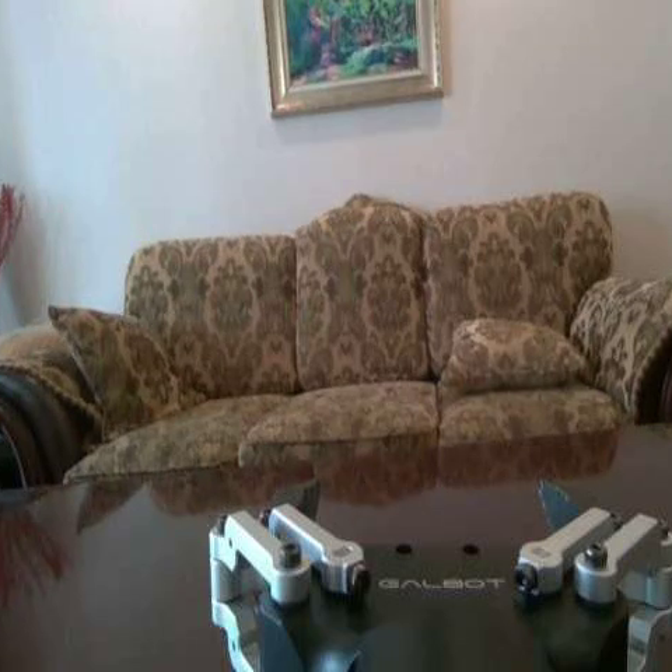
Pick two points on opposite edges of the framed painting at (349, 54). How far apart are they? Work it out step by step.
Real size ~ 78.3 cm
Opposite edges: (268, 58), (440, 51)
Apparent size = sqrt((440 - 268)**2 + (58 - 51)**2) = 172 px
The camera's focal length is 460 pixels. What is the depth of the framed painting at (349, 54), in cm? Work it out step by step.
Depth = focal length * real size / apparent size = 460 * 78.3 / 172 = 209.4 cm
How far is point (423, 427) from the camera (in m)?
1.24
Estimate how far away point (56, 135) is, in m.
2.18
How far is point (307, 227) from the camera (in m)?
1.91
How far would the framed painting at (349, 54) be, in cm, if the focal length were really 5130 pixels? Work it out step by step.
Depth = focal length * real size / apparent size = 5130 * 78.3 / 172 = 2335.3 cm
